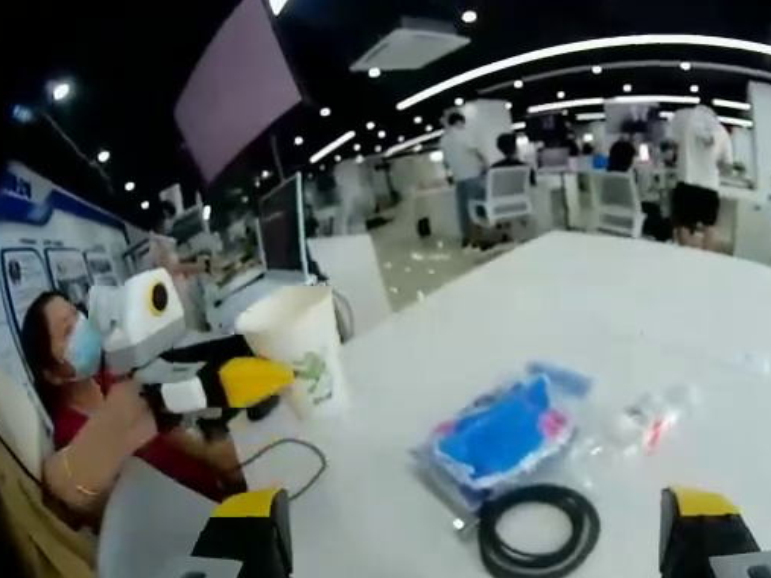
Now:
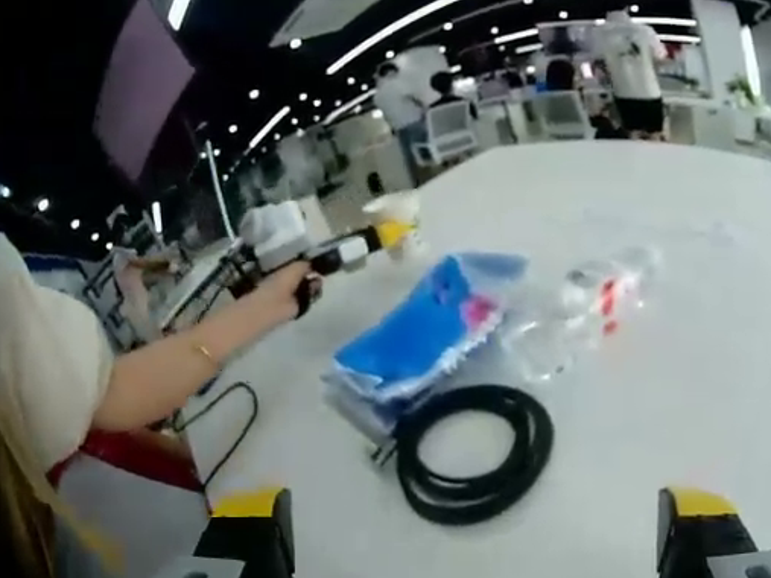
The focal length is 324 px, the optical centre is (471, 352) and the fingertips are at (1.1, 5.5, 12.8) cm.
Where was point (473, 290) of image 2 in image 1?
[551, 405]
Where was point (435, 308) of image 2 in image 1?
[521, 417]
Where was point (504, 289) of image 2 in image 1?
[573, 406]
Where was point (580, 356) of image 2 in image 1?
[626, 471]
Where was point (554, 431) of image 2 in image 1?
[601, 526]
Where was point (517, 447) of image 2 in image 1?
[574, 536]
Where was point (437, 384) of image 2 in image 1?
[516, 479]
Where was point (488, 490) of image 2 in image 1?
[550, 564]
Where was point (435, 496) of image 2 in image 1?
[508, 564]
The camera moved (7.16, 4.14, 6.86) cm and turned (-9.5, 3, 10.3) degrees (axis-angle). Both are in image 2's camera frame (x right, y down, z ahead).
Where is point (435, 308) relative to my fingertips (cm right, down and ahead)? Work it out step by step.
Match in image 1: (521, 417)
Lens distortion: small
Corrected for the turn = (521, 417) rotated by (9.5, -3, -10.3) degrees = (509, 354)
Disparity in x = 509 - 435 = 74 px
Pixels from centre = 509 - 471 = 38 px
Depth = (focal length * move right - pixels from centre * move ahead) / disparity = (324 * 7.16 - 38 * 6.86) / 74 = (2319.84 - 260.68) / 74 = 2059.16 / 74 = 27.8 cm
Right of the camera ~ -3.2 cm
Down from the camera ~ -3.9 cm
From the fingertips = (right, down, depth) - fingertips = (-3.2, -3.9, 27.8) - (1.1, 5.5, 12.8) = (-4.3, -9.4, 15.0) cm
Is that point where the fingertips would close? no
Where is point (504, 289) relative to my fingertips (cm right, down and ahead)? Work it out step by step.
Match in image 1: (573, 406)
Lens distortion: too large to triangulate
Depth by eye ~ 30.3 cm
Right of the camera = (x - centre x) * depth / focal length = (504 - 471) * 30.3 / 324 = 3.1 cm
Down from the camera = (y - centre y) * depth / focal length = (289 - 352) * 30.3 / 324 = -5.9 cm
From the fingertips = (right, down, depth) - fingertips = (3.1, -5.9, 30.3) - (1.1, 5.5, 12.8) = (2.0, -11.4, 17.5) cm
Is that point where the fingertips would close? no
